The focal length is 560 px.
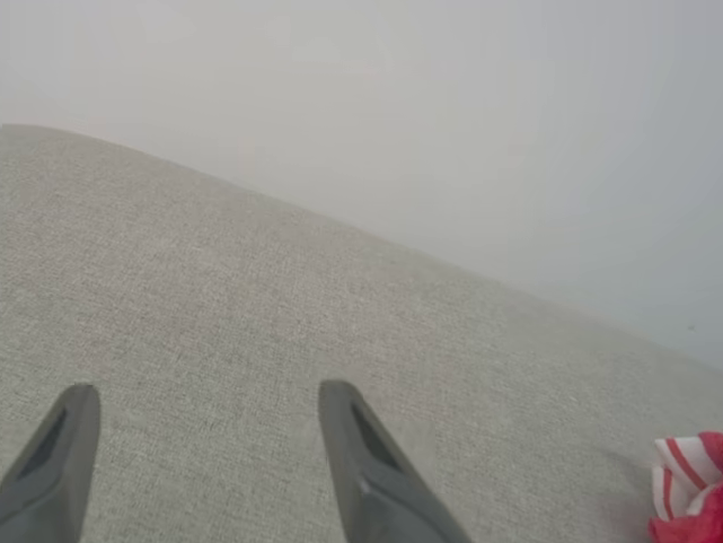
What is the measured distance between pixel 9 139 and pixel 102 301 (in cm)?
24.3

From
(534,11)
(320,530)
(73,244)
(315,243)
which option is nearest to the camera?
(320,530)

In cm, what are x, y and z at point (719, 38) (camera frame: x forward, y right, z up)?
(62.2, 33.1, 21.9)

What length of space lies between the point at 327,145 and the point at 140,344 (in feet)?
1.554

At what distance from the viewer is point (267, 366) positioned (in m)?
0.264

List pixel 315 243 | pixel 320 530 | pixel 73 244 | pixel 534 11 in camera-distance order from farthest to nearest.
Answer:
pixel 534 11 → pixel 315 243 → pixel 73 244 → pixel 320 530

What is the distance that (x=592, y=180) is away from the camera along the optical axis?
0.690 m

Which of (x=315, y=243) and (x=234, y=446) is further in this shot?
(x=315, y=243)

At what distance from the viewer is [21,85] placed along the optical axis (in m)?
0.649

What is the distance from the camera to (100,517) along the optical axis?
17.0 cm

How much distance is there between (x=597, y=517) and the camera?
269mm

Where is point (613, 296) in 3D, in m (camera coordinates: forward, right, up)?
(0.760, 0.294, -0.032)

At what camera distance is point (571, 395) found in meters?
0.347

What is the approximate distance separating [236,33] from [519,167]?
349 mm

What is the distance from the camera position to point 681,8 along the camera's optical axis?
1.996 feet

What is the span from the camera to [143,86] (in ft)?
2.118

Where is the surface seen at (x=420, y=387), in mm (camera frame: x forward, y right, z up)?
(296, 28, -59)

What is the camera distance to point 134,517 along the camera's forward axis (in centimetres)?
17.6

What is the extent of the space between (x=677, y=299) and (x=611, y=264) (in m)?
0.092

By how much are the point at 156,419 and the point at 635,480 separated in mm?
236

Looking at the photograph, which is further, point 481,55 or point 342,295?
point 481,55

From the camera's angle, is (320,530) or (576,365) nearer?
(320,530)

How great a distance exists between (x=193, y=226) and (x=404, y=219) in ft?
1.291
